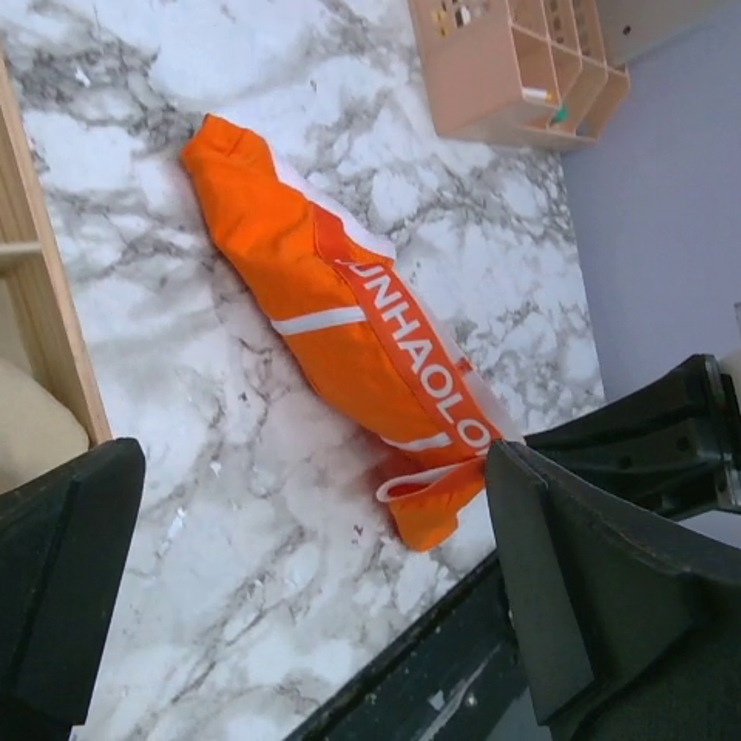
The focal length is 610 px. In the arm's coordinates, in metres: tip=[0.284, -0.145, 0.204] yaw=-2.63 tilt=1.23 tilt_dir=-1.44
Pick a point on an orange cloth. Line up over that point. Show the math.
Orange cloth: pixel (354, 324)
Where the gripper would land: (26, 473)
Gap right in the image ≈ 0.149 m
Gap up in the image ≈ 0.088 m
Image right, in the arm's axes = (cos(yaw), sin(yaw)) = (cos(-2.63), sin(-2.63)) = (-0.872, -0.490)
Image up, in the arm's axes = (-sin(yaw), cos(yaw)) = (0.490, -0.872)
Move = gap right × image right + gap up × image up = 0.149 × (-0.872, -0.490) + 0.088 × (0.490, -0.872) = (-0.087, -0.150) m
Goal = tip + move = (0.284, -0.145) + (-0.087, -0.150) = (0.197, -0.295) m
Distance to move = √((-0.087)² + (-0.150)²) = 0.173 m
Already lined up (within 0.02 m)? 0.173 ≥ 0.02, so no
